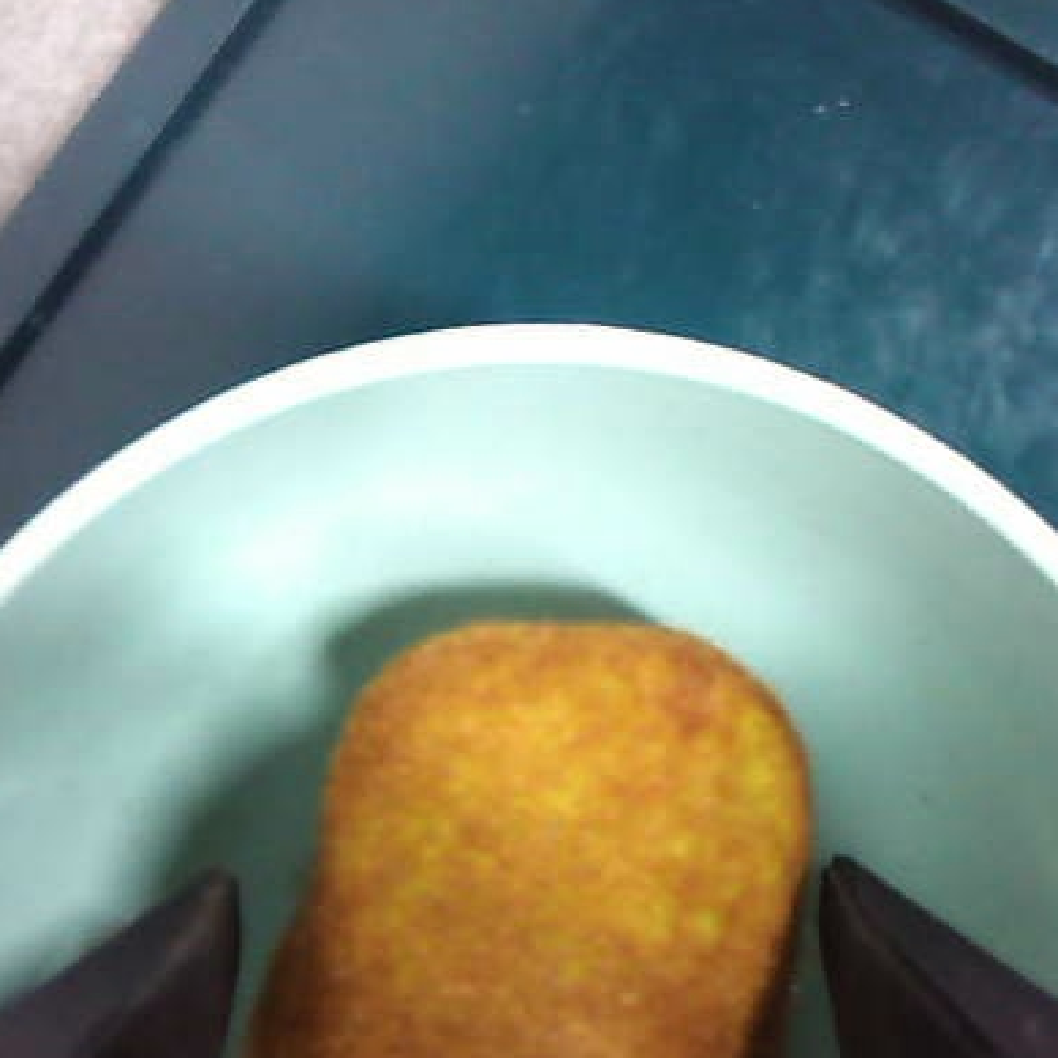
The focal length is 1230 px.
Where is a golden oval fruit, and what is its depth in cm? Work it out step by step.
Position in the image: (529, 958)
Edge pixels: (298, 910), (788, 985)
Apparent size = √((788 - 298)² + (985 - 910)²) = 496 px
True size ≈ 4.8 cm
Depth = focal length × true size / apparent size = 1230 × 4.8 / 496 = 11.9 cm
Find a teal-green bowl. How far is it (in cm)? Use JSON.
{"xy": [1004, 656], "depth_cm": 12.0}
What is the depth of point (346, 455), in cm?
12.1
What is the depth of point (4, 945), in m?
0.116
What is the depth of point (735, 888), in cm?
11.5
